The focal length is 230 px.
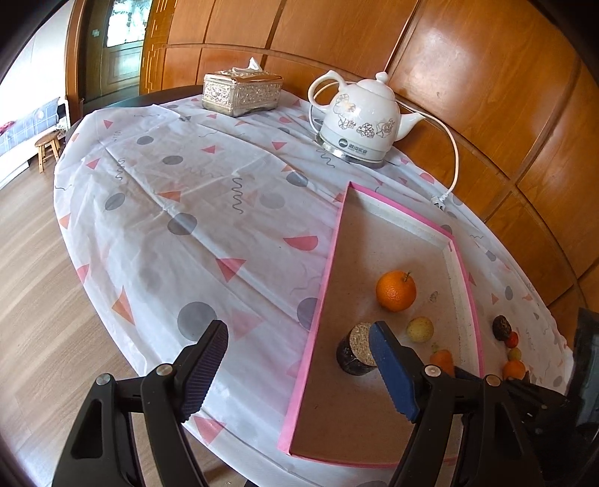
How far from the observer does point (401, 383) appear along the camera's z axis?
0.233ft

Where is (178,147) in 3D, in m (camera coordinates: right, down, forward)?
(-0.190, -0.181, 0.298)

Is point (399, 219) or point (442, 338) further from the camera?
point (399, 219)

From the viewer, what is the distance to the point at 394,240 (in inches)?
11.05

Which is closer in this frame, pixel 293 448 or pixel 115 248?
pixel 293 448

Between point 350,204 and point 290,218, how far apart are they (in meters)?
0.10

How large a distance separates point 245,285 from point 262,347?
5.3 cm

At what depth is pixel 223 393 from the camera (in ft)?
0.44

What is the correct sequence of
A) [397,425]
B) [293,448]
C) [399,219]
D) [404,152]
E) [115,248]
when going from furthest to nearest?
[404,152]
[399,219]
[115,248]
[397,425]
[293,448]

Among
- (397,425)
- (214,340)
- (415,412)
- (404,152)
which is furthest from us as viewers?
(404,152)

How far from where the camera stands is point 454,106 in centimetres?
32.9

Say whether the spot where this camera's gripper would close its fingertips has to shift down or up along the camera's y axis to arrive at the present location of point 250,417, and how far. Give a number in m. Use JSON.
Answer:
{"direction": "down", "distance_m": 0.072}

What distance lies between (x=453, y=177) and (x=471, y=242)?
0.19m

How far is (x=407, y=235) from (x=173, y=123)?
0.46 m

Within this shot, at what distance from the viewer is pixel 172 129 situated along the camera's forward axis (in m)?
0.33

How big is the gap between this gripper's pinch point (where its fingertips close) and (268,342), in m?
0.04

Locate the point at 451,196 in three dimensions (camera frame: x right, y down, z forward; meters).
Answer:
(0.355, -0.150, 0.431)

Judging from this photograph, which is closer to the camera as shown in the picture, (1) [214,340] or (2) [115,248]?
(1) [214,340]

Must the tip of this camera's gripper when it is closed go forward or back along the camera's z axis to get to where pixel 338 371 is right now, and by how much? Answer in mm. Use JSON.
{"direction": "forward", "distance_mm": 29}

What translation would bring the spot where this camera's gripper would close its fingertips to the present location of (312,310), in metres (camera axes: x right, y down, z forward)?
(0.013, 0.006, 0.058)

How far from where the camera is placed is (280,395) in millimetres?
141

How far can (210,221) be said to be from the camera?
217 mm

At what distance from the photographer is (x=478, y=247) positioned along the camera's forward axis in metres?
0.34

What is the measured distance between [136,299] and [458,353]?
32.6 centimetres

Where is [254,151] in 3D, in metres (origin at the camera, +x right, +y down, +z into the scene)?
(-0.066, -0.168, 0.320)

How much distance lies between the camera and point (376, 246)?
26.1cm

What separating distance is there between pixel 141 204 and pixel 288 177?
194mm
